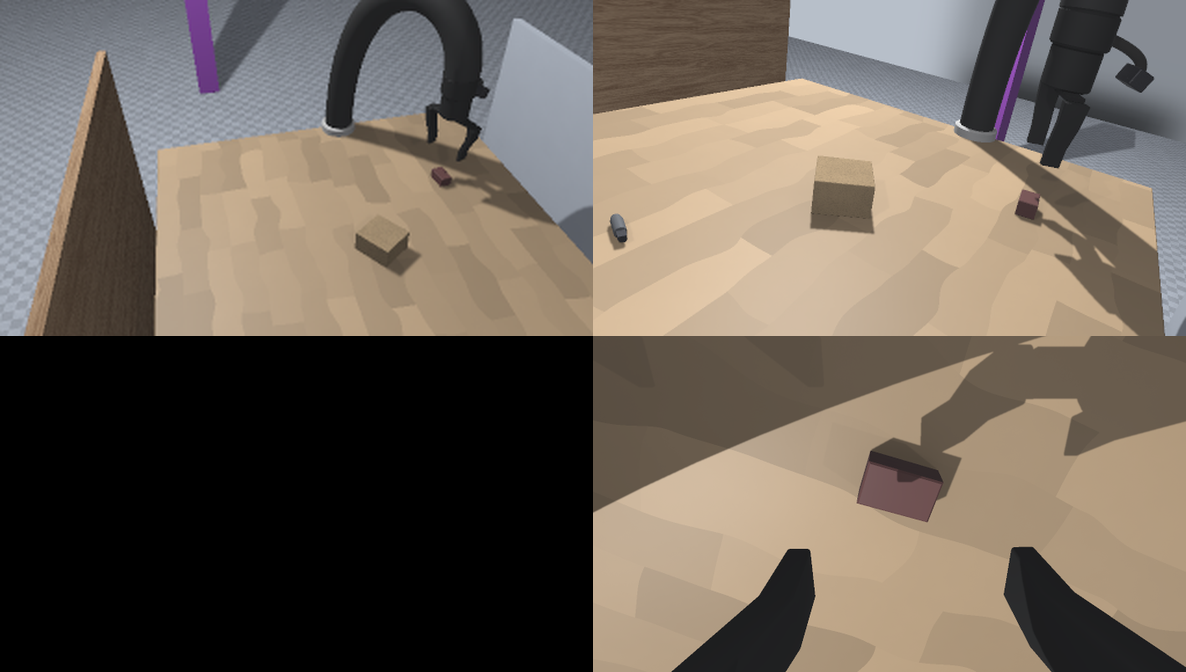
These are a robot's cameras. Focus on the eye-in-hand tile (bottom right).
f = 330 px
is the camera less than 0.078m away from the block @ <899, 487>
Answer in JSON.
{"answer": false}
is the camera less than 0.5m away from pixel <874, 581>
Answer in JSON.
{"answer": true}
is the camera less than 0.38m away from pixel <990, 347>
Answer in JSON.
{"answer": true}
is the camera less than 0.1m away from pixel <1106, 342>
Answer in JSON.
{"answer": false}
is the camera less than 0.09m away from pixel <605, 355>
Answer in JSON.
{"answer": false}
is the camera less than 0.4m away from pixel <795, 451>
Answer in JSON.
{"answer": true}
